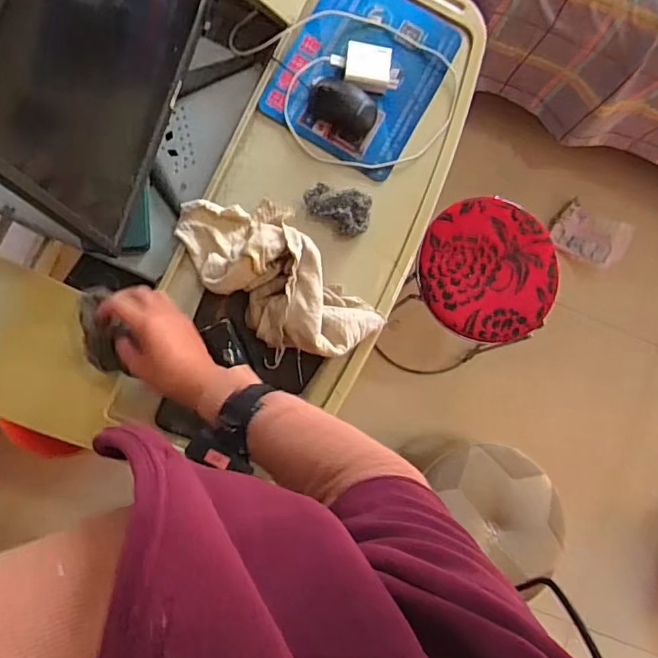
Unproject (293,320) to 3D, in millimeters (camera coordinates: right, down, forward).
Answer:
(-44, -10, 666)

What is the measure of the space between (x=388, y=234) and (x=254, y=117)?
244mm

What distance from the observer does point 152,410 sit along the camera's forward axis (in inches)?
26.89

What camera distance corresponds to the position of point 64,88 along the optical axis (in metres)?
0.794

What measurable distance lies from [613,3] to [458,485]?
0.973 metres

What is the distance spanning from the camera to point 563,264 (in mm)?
1550

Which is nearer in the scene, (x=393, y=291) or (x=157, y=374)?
(x=157, y=374)

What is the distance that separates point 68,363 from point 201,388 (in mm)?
228

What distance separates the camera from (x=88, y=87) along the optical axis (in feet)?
2.645

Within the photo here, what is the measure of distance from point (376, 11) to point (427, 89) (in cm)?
13.3

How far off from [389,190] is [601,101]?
31.71 inches

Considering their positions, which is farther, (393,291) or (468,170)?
(468,170)

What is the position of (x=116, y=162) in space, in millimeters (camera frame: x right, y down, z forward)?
(-309, -240, 795)

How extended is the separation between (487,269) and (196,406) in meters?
0.661

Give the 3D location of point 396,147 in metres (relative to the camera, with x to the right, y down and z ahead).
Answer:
(0.096, -0.255, 0.771)

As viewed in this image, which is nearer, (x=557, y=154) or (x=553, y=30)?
(x=553, y=30)

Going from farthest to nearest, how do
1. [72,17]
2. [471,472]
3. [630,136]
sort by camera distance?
[630,136] > [471,472] > [72,17]

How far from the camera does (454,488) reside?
41.65 inches

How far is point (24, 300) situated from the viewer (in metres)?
0.650

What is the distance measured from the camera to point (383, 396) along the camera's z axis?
4.399ft

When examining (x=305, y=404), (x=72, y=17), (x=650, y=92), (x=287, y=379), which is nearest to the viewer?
(x=305, y=404)

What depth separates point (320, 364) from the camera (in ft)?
2.367

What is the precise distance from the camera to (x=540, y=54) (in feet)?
4.069
